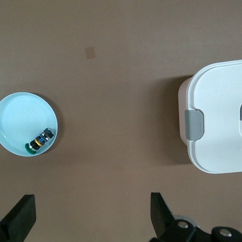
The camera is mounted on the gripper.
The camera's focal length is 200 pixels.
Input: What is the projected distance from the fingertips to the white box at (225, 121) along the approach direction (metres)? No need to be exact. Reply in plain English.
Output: Along the gripper's pointing direction, the white box at (225, 121) lies ahead of the fingertips by 0.25 m.
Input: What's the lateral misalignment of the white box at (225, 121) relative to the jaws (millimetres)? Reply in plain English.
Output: The lateral shift required before the jaws line up with the white box at (225, 121) is 259 mm to the right.
